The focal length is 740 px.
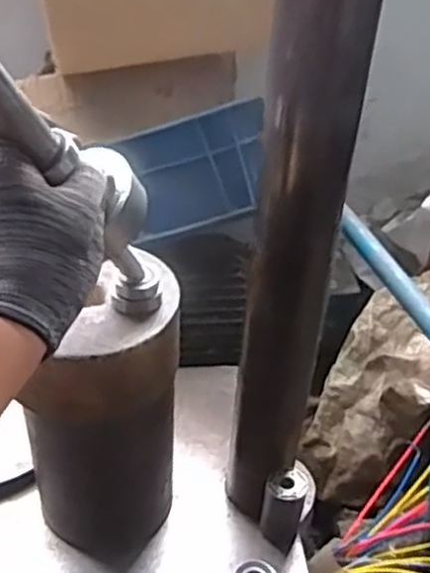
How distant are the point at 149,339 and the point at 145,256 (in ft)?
0.23

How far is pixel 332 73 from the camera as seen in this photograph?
0.47m

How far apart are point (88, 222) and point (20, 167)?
4.9 cm

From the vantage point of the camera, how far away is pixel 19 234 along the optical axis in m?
0.43

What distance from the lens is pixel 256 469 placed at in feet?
2.20

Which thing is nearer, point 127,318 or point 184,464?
point 127,318

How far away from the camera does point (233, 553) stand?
680 millimetres

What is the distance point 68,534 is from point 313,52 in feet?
1.53

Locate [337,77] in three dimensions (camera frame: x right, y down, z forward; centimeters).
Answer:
(7.3, -12.3, 47.0)

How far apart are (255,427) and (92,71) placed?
0.44 metres

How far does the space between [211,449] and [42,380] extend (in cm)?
28.9

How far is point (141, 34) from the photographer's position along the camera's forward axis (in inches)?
32.01

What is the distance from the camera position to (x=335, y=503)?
2.821 feet

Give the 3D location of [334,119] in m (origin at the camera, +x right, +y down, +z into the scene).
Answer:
(0.074, -0.102, 0.482)

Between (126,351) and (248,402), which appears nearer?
(126,351)

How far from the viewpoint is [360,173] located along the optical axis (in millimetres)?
1240

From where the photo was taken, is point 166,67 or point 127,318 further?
point 166,67

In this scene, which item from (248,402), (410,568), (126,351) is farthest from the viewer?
(410,568)

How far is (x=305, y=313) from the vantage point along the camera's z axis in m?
0.58

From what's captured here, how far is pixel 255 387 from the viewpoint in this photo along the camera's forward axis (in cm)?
62.6

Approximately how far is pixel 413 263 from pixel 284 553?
1.899 feet

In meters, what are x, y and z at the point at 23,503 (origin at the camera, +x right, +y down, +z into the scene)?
(-0.192, 0.216, 0.713)

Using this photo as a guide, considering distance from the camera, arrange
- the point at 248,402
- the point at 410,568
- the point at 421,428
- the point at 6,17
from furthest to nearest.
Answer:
the point at 6,17
the point at 421,428
the point at 410,568
the point at 248,402
